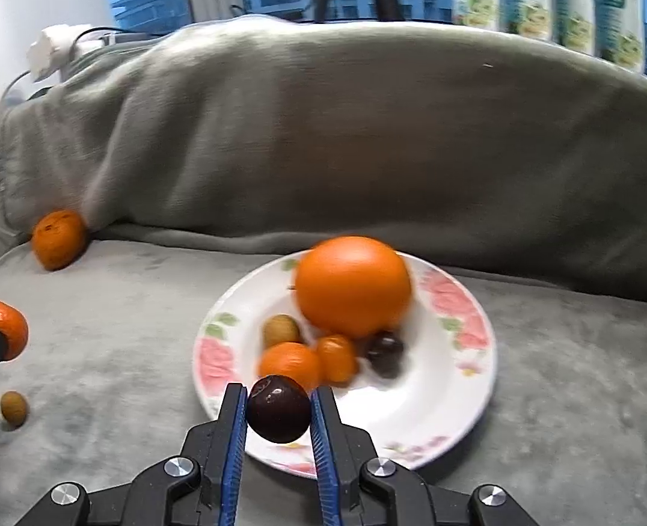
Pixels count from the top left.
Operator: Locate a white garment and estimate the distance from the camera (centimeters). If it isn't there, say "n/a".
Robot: n/a
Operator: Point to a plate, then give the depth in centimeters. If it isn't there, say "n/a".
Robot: (464, 398), 17.8 cm
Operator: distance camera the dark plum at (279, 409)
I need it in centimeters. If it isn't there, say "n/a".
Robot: 10.7
